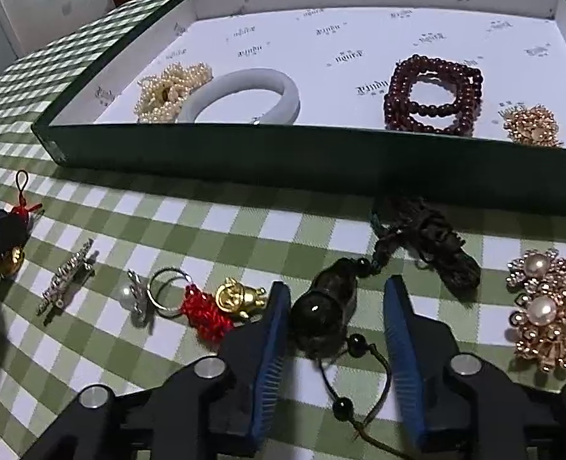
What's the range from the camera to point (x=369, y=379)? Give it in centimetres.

11.2 centimetres.

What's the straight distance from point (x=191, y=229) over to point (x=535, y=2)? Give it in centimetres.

28.6 centimetres.

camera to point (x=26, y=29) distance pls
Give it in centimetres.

186.7 centimetres.

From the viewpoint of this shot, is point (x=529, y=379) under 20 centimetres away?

Yes.

